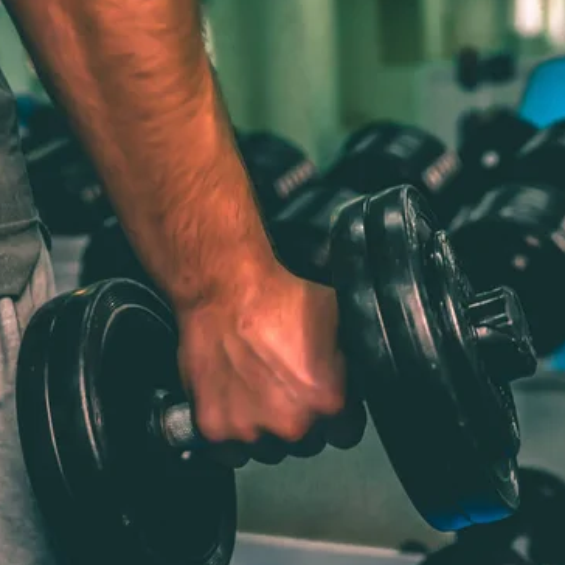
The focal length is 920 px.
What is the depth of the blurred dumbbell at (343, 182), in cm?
158.8
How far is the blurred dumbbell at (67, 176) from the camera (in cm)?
151.7
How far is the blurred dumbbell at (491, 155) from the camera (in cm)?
180.7
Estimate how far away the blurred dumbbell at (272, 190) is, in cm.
152.7
